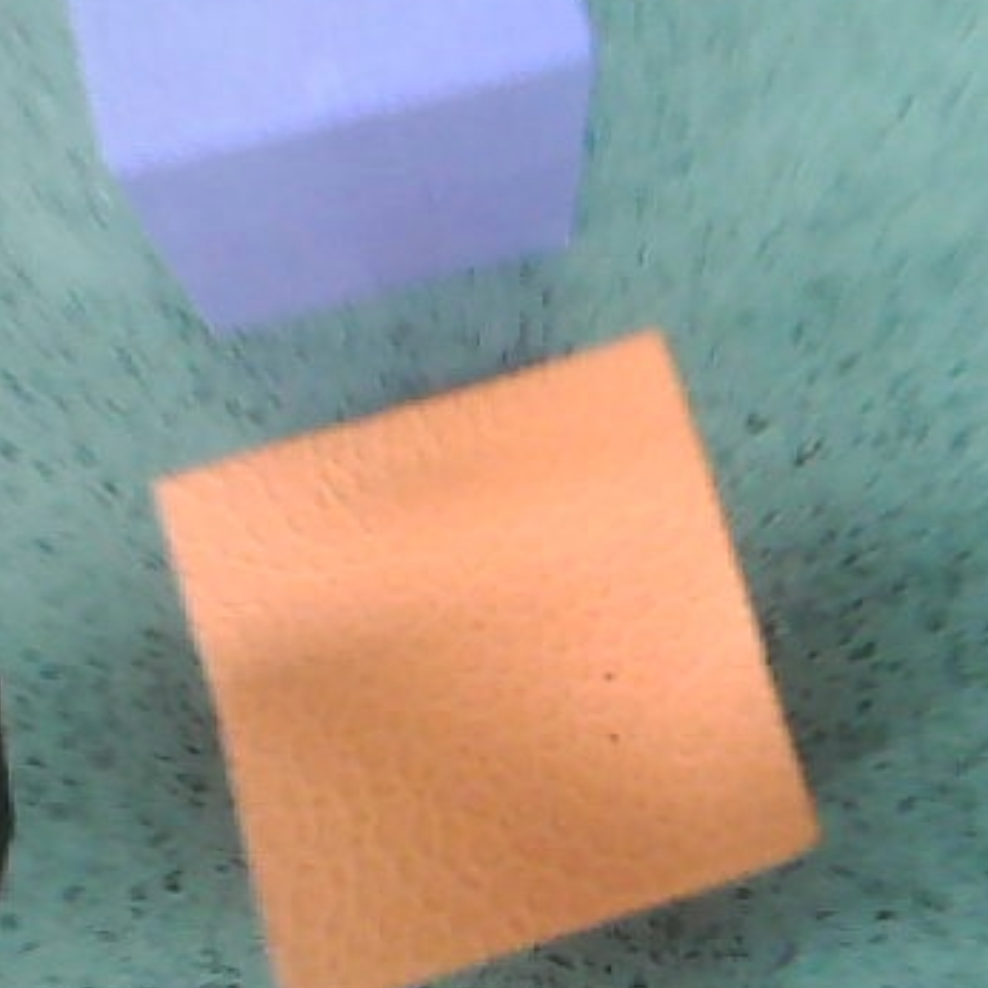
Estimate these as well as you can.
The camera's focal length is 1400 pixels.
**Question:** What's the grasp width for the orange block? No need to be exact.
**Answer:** I'd say 60 mm.

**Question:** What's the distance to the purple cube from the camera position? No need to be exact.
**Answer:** 178 mm, roughly.

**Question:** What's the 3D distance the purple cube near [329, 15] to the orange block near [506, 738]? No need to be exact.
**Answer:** Straight line: 92 mm.

